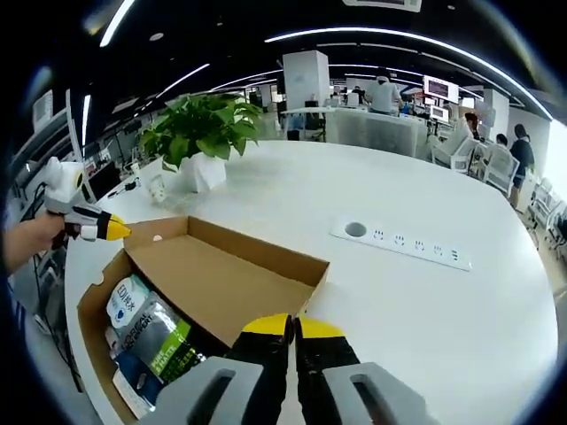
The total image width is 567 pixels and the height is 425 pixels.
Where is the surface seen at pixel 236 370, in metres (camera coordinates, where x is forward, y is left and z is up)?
(0.052, 0.021, -0.053)

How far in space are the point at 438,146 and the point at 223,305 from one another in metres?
2.592

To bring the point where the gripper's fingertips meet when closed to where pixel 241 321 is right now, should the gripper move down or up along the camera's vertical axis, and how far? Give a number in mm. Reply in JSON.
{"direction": "down", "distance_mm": 33}

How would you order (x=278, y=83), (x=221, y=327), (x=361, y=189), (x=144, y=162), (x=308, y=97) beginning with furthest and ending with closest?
(x=278, y=83)
(x=308, y=97)
(x=144, y=162)
(x=361, y=189)
(x=221, y=327)

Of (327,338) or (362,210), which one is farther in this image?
(362,210)

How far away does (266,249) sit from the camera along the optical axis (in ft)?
0.840

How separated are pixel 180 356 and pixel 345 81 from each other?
6879mm

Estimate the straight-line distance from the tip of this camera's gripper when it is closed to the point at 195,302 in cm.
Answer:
12.0

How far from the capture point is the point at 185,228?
0.337m

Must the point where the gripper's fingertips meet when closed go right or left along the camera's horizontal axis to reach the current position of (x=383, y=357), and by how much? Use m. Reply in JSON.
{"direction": "right", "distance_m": 0.096}

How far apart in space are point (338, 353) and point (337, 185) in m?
0.457

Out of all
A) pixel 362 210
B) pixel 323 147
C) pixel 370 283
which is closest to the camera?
pixel 370 283

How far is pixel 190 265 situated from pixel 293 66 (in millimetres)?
5691

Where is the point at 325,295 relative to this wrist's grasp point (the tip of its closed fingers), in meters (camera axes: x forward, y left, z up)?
(0.115, -0.035, -0.038)

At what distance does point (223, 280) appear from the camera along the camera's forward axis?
21.8cm

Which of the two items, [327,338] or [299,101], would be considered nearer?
[327,338]

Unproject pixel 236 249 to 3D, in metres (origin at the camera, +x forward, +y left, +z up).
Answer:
(0.283, 0.088, -0.034)

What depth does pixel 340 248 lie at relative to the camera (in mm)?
309

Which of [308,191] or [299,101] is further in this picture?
[299,101]

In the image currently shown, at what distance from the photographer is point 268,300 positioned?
0.195m

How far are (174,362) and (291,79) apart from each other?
5.762m

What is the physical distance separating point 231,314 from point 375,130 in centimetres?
94.7

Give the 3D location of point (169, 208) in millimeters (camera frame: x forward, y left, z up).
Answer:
(479, 371, 58)

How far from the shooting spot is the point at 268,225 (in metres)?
0.372

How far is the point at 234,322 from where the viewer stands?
5.98 inches

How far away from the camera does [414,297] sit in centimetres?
21.5

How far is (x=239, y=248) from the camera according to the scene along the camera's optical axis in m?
0.279
